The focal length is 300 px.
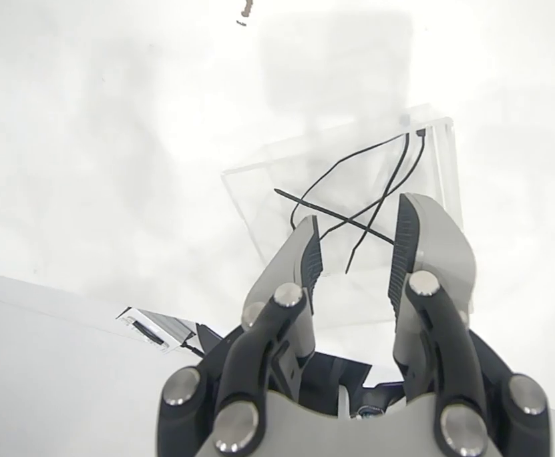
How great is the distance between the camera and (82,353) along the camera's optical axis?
5.709 feet

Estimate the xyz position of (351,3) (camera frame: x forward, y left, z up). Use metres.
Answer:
(0.118, -0.031, 0.095)

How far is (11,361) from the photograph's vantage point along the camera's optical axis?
197.3cm

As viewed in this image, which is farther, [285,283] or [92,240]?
[92,240]

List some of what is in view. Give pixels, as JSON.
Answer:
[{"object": "clear box", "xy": [445, 169]}]

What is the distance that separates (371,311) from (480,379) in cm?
14.6

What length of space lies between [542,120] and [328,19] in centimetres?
10.8

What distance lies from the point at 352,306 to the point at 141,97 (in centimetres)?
17.4

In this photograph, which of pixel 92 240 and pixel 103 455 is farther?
pixel 103 455

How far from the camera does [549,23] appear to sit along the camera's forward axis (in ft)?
0.307

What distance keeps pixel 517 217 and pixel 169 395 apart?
168 mm

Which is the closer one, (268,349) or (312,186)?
(268,349)

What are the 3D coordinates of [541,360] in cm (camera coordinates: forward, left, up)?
(17.3, -18.5, -9.4)

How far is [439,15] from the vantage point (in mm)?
107

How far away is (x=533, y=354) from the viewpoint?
0.173 meters

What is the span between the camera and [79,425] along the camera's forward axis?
2197 mm

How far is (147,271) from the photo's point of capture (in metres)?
0.244

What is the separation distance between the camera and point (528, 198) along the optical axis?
127 millimetres
